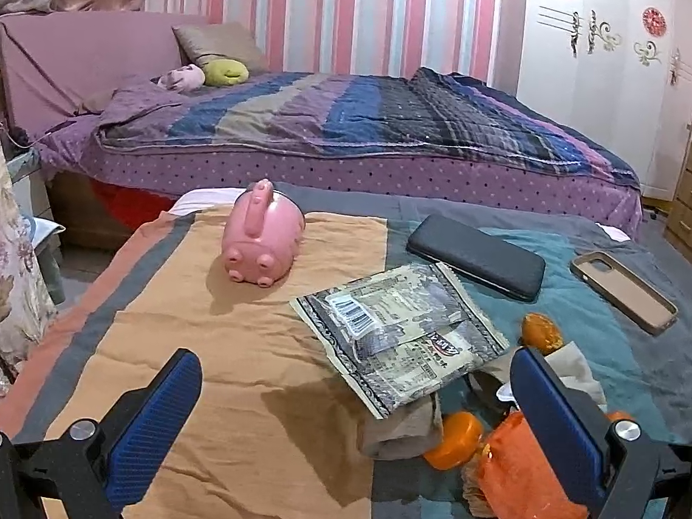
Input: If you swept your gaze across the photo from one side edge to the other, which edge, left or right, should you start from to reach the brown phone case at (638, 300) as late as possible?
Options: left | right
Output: left
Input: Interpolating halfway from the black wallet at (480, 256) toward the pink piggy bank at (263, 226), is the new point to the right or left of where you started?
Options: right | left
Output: left
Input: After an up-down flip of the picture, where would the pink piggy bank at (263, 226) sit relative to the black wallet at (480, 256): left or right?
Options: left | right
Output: left
